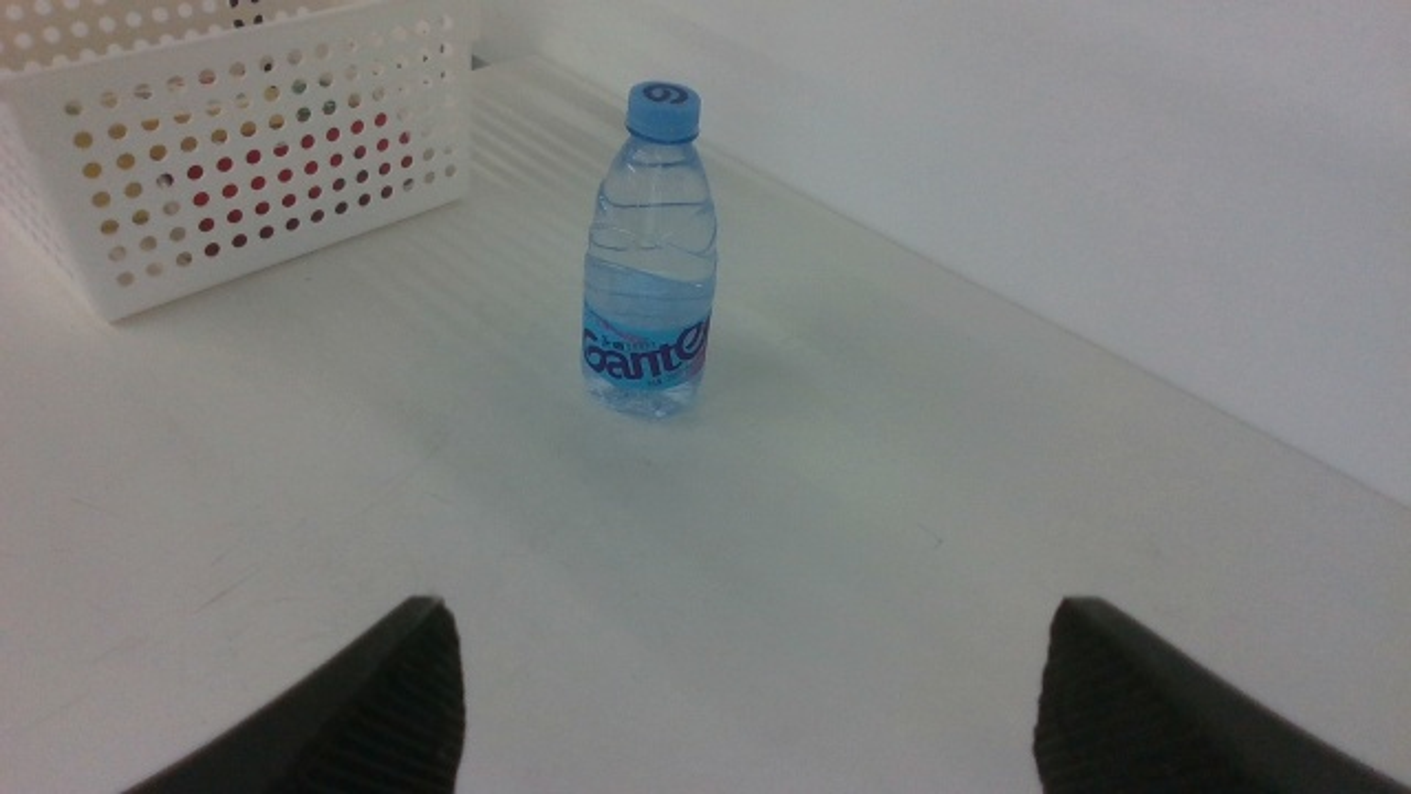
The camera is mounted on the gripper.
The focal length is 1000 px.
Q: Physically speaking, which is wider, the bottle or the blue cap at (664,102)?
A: the bottle
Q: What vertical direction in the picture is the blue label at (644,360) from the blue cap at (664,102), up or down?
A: down
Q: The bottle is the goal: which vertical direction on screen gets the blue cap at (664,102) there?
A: down
